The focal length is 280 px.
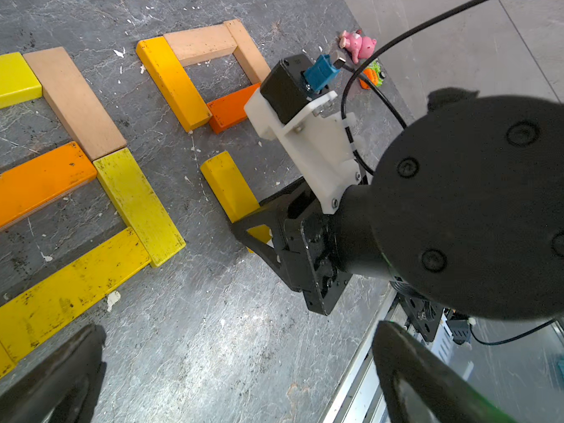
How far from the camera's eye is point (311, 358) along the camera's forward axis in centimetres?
28.8

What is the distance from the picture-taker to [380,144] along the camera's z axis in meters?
0.488

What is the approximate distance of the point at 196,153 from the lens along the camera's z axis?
10.24 inches

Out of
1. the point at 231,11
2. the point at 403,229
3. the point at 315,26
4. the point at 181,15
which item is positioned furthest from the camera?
the point at 315,26

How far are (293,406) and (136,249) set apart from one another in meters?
0.189

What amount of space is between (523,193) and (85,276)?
0.211 metres

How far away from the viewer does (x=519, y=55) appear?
21.04 inches

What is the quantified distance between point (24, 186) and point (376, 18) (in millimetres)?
706

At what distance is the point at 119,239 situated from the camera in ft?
0.613

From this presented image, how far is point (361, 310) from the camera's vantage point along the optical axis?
1.154ft

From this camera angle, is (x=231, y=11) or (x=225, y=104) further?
(x=231, y=11)

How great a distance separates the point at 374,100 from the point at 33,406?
0.561 m

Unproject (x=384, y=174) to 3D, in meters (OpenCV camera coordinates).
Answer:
(0.030, -0.011, 0.088)

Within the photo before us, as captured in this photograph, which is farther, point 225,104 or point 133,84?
point 225,104

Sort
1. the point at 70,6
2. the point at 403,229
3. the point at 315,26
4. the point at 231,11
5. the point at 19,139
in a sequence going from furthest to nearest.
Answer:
the point at 315,26, the point at 231,11, the point at 70,6, the point at 19,139, the point at 403,229

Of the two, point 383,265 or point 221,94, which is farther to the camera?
point 221,94

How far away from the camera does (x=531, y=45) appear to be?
0.522 m

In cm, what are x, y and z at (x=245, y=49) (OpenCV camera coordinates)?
(-4.5, -18.5, 32.1)

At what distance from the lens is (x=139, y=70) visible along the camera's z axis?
0.792 ft

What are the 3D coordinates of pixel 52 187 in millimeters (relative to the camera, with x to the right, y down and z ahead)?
(-155, -15, 167)

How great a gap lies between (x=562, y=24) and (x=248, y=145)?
0.557 meters

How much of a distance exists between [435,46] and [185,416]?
27.66 inches

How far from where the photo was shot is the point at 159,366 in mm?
200
